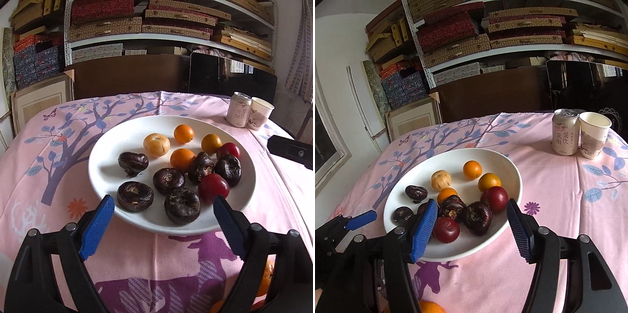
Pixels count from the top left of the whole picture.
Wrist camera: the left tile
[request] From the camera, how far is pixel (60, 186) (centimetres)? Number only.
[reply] 19.8
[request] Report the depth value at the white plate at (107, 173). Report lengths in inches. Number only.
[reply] 8.2
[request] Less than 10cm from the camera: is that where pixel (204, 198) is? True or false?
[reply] False
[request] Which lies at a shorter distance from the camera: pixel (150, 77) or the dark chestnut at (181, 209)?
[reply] dark chestnut at (181, 209)
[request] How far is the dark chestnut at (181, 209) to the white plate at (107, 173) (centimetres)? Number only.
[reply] 11.9
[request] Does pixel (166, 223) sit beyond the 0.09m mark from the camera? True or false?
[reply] True
